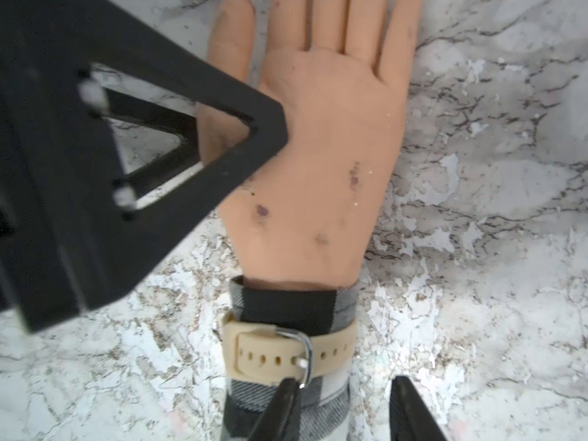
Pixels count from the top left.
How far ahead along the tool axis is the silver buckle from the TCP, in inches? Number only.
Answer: 0.6
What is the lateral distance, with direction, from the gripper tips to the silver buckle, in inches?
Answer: left 0.5
